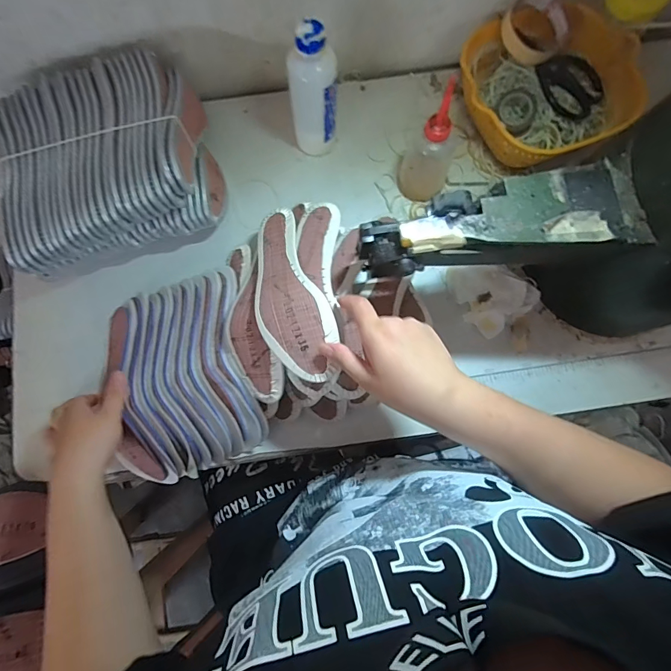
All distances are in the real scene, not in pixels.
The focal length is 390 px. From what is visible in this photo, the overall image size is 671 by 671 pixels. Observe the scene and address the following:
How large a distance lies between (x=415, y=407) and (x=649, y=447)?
4.141ft

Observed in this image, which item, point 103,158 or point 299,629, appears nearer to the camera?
point 299,629

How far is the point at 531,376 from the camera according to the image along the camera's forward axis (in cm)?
52.7

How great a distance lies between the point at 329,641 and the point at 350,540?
6.4cm

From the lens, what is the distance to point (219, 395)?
0.45 meters

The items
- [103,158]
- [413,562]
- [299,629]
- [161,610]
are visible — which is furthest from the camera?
[161,610]

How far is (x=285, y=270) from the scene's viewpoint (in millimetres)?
430

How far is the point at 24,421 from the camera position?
49.4 cm

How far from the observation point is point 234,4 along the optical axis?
45.3 centimetres

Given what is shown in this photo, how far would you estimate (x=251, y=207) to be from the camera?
0.56 metres

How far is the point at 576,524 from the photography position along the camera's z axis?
243 mm

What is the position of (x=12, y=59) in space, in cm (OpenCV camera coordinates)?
(-38.8, -33.1, 45.3)

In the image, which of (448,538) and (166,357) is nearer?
(448,538)

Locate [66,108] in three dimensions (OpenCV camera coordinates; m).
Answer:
(-0.299, -0.252, 0.422)

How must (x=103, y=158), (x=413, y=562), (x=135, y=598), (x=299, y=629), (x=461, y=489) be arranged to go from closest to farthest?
(x=299, y=629) < (x=413, y=562) < (x=461, y=489) < (x=135, y=598) < (x=103, y=158)

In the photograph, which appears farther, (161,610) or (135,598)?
(161,610)

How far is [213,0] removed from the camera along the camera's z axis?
445 mm

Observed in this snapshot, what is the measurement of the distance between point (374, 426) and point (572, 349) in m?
0.28

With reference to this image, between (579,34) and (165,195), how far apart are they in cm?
59.3

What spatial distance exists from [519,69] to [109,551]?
0.73 metres

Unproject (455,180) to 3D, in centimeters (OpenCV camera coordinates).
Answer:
(17.2, -22.3, 57.0)

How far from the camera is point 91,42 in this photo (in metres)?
0.45

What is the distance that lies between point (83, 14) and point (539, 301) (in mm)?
648
